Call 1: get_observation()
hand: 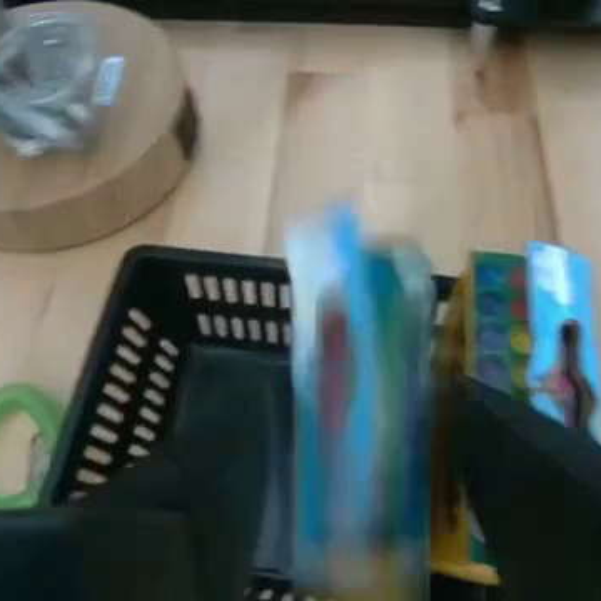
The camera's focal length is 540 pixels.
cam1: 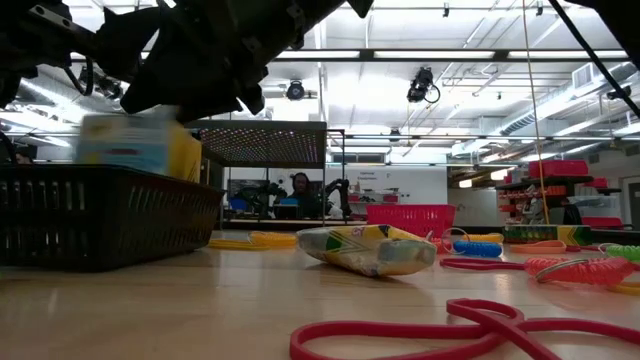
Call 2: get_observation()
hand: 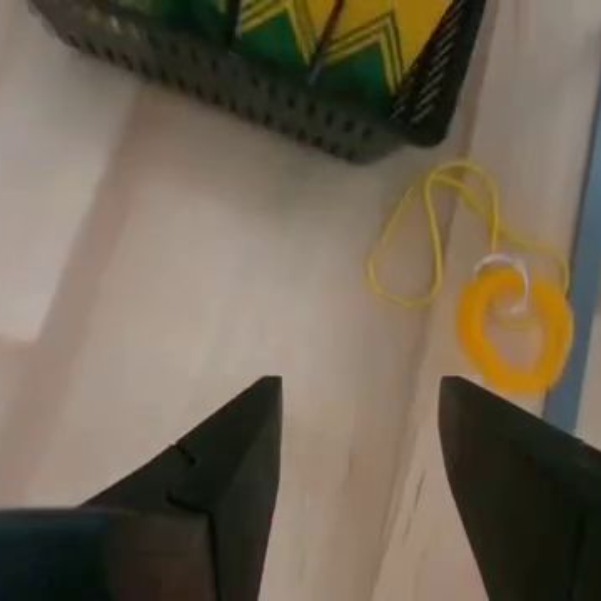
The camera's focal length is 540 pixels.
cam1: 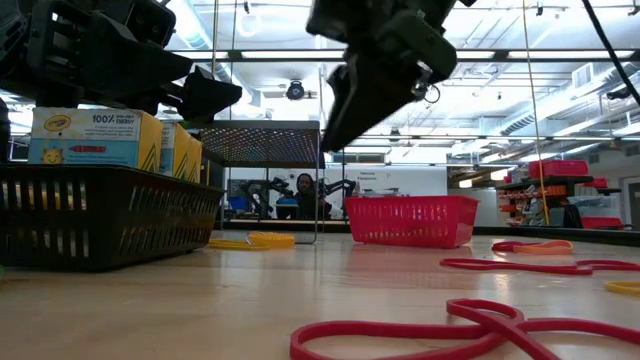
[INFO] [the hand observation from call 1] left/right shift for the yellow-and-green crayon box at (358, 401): Left by 0.3 centimeters.
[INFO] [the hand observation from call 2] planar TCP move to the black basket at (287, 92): Left by 2.2 centimeters, up by 5.8 centimeters.
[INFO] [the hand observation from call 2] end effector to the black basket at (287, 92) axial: 10.2 centimeters.
